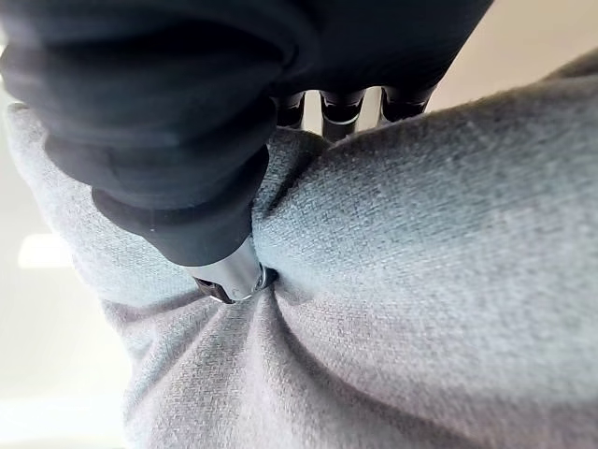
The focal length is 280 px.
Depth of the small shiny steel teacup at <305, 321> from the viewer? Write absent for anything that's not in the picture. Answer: absent
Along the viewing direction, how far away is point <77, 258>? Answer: 10.5 cm.
